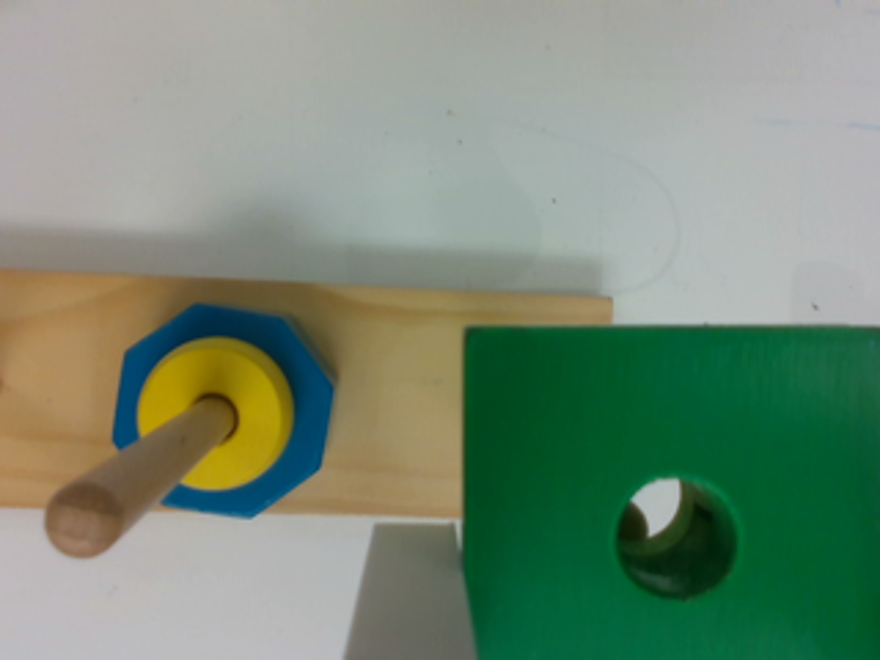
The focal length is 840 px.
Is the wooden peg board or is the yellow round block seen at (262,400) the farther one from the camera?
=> The wooden peg board
